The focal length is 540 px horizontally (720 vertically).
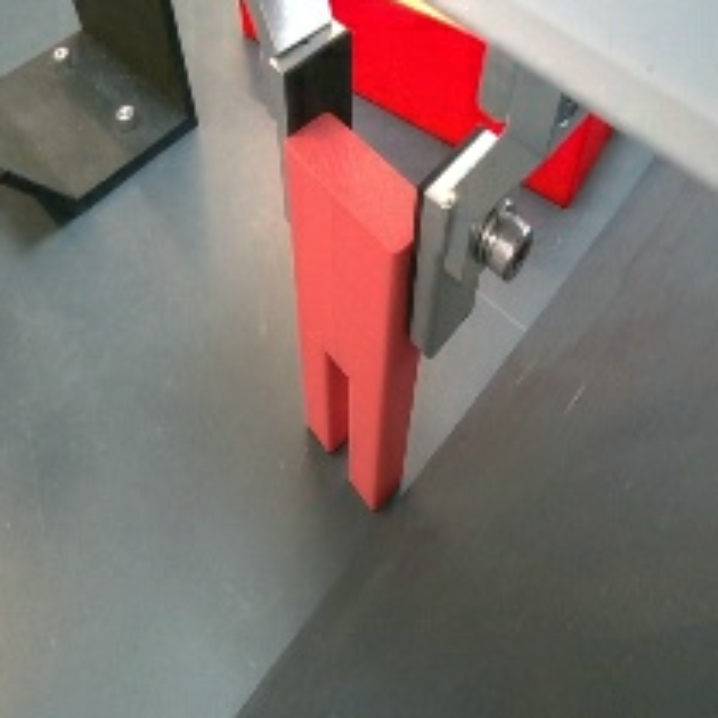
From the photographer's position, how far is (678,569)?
0.10 meters

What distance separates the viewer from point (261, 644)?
17.5 cm

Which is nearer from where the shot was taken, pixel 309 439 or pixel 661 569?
pixel 661 569

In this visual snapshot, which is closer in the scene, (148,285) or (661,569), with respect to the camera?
(661,569)

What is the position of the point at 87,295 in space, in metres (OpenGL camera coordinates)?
(-0.128, 0.022, -0.248)

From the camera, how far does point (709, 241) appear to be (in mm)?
176

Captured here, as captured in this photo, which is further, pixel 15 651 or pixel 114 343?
pixel 114 343

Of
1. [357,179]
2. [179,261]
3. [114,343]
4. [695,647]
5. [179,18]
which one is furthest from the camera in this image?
[179,18]

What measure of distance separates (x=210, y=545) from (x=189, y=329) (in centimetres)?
7.9

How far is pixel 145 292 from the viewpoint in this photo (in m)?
0.25

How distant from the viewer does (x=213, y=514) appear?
19.7 centimetres

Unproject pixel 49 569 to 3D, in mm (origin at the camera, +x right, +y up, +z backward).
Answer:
(-111, -57, -188)

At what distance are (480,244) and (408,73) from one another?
0.668 feet

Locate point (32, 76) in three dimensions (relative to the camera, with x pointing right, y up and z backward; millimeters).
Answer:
(-203, 132, -325)

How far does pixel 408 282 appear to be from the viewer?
4.87 inches

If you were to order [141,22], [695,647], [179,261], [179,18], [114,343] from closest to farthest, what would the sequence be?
[695,647] < [114,343] < [179,261] < [141,22] < [179,18]

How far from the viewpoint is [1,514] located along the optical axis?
0.20m

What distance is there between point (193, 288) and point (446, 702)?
185mm

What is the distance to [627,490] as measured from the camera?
0.12 metres

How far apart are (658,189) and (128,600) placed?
0.25m

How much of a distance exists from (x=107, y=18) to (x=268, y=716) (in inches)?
12.09

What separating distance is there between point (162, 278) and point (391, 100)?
0.484 ft

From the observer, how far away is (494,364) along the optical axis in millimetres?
226
